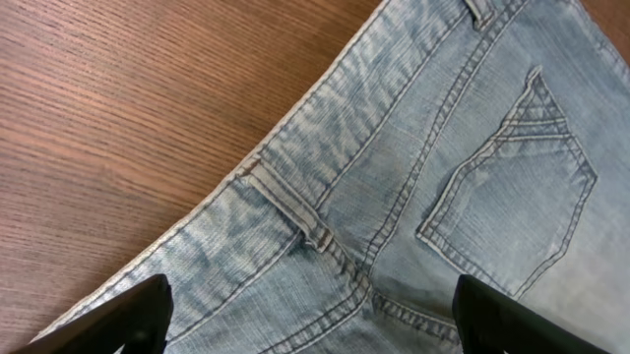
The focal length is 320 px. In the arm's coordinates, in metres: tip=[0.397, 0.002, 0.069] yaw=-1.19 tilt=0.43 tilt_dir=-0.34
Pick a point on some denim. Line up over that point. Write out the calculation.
Denim: pixel (438, 171)
Spot straight below the gripper: (273, 224)
Error right in the picture ≈ 0.103 m
Error up in the picture ≈ 0.025 m
Picture right, in the arm's axes = (cos(yaw), sin(yaw)) = (cos(-1.19), sin(-1.19)) = (0.372, -0.928)
Picture up, in the arm's axes = (-sin(yaw), cos(yaw)) = (0.928, 0.372)
Move = error right × picture right + error up × picture up = 0.103 × (0.372, -0.928) + 0.025 × (0.928, 0.372) = (0.062, -0.086) m
New position = tip + move = (0.397, 0.002) + (0.062, -0.086) = (0.459, -0.084) m
Length of the move = √(0.062² + (-0.086)²) = 0.106 m
Lined up before the move (within 0.02 m)? 0.106 ≥ 0.02, so no
